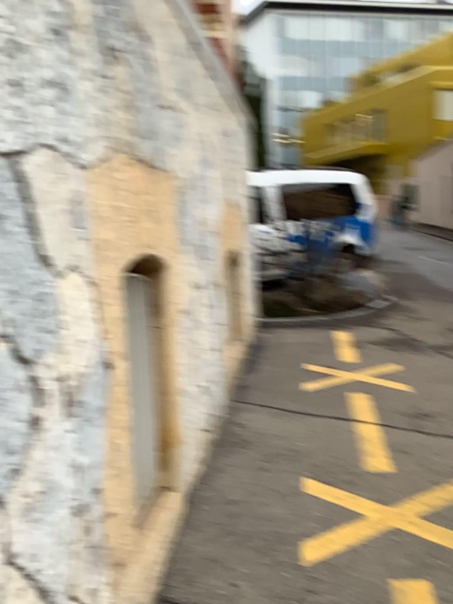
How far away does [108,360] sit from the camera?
241 cm

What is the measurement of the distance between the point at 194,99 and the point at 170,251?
112cm

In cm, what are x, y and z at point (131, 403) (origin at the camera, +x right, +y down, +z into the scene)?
(-34, 36, 295)

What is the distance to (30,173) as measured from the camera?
69.4 inches

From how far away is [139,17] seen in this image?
292cm

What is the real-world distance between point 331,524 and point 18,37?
2.57 metres

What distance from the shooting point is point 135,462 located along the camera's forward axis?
114 inches

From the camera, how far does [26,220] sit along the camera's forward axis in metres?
1.73

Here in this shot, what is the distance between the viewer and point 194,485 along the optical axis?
3.97 meters

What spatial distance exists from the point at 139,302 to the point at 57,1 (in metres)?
1.38

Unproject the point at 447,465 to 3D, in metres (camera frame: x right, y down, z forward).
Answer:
(1.16, 0.86, 4.28)

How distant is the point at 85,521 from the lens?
206 centimetres

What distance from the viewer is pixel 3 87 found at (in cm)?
160

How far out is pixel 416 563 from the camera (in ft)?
10.5

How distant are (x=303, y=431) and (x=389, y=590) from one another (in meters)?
1.98

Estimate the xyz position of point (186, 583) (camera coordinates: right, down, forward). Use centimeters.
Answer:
(-15, 104, 304)
